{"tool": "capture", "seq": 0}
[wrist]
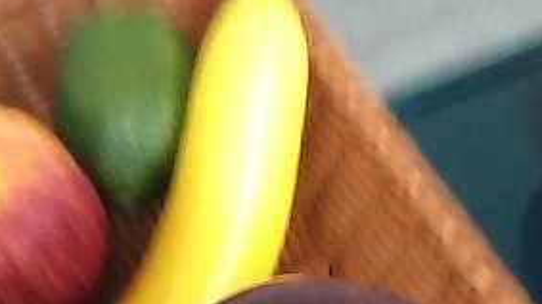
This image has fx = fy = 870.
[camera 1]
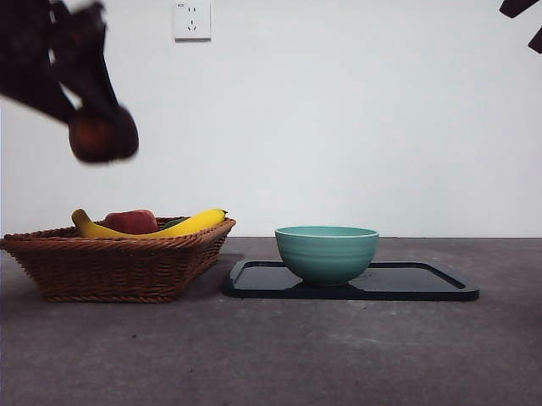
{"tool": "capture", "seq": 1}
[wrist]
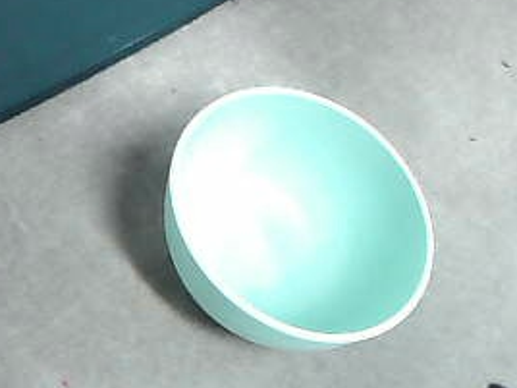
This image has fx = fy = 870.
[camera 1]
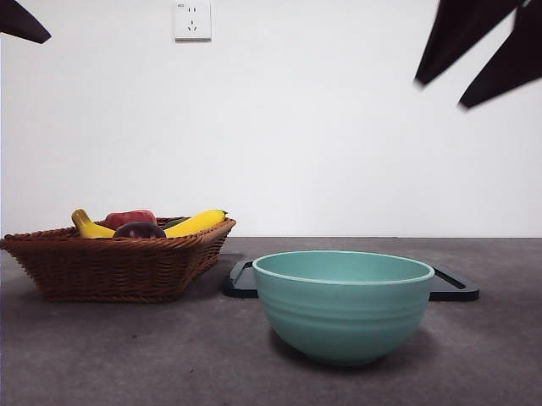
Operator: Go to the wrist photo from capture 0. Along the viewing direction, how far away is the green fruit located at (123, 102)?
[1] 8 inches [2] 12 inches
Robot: 2
